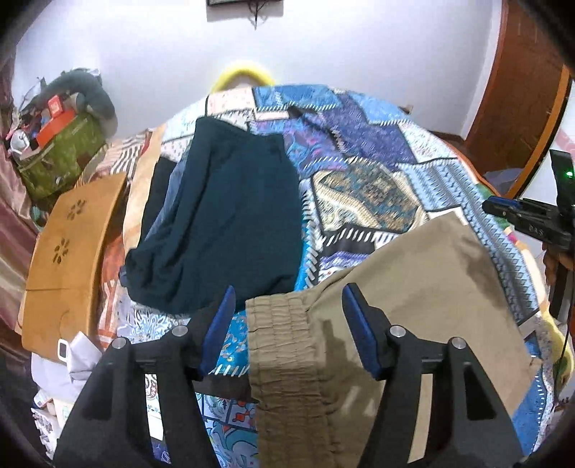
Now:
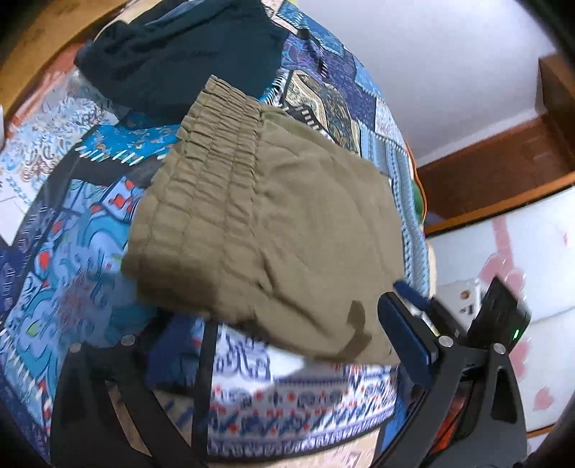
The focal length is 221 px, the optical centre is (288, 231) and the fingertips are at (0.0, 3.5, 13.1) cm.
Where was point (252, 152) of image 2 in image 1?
[315, 379]
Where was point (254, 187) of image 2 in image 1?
[327, 411]
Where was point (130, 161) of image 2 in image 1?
[231, 373]
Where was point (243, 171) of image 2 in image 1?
[313, 402]
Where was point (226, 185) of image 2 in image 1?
[306, 421]
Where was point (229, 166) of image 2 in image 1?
[302, 403]
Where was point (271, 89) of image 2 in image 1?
[306, 227]
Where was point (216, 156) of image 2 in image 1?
[289, 397]
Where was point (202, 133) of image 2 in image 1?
[270, 381]
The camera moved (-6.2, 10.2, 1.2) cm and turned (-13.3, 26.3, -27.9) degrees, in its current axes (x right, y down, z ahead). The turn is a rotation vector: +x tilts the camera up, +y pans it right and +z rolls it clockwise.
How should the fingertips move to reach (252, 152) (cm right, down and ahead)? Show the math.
Same point in image 1: (315, 379)
Lens distortion: too large to triangulate
Estimated depth ≈ 13.9 cm
Right of the camera ≈ -2.4 cm
Down from the camera ≈ -5.2 cm
Offset = (right, down, depth) − fingertips = (-2.4, -5.2, 13.9) − (0.0, 3.5, 13.1) = (-2.4, -8.7, 0.8) cm
Between the fingers? no
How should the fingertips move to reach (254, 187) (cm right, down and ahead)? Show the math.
Same point in image 1: (327, 411)
Lens distortion: too large to triangulate
Estimated depth ≈ 12.9 cm
Right of the camera = (x − centre x) × depth / focal length = (254 − 288) × 12.9 / 221 = -2.0 cm
Down from the camera = (y − centre y) × depth / focal length = (187 − 231) × 12.9 / 221 = -2.6 cm
Offset = (right, down, depth) − fingertips = (-2.0, -2.6, 12.9) − (0.0, 3.5, 13.1) = (-2.0, -6.1, -0.2) cm
Between the fingers? no
